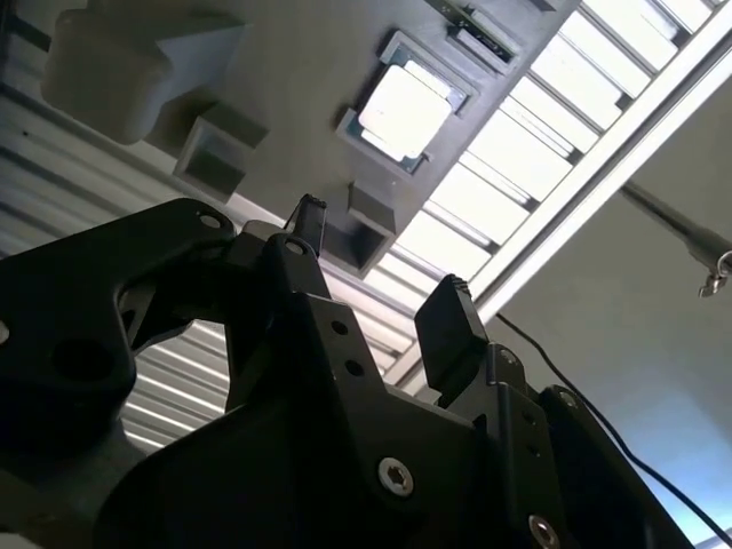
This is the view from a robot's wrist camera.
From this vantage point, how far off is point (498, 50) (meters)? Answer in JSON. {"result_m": 0.228}
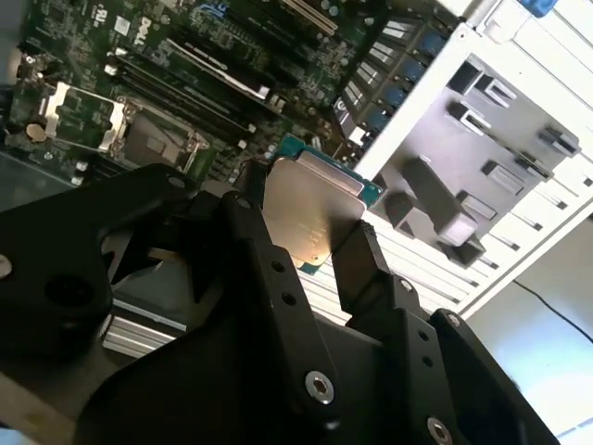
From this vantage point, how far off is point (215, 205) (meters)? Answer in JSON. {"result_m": 0.113}
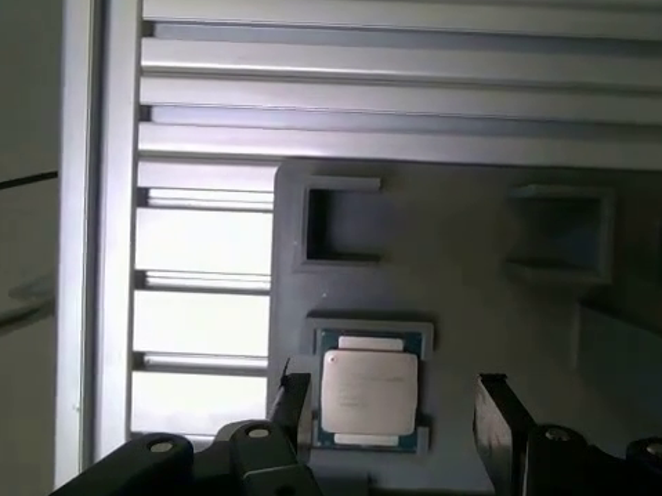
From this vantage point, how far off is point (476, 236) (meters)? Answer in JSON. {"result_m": 0.251}
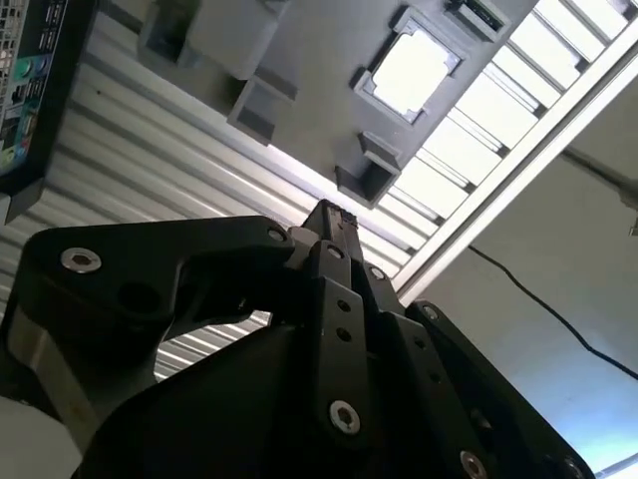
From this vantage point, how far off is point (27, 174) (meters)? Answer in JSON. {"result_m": 0.303}
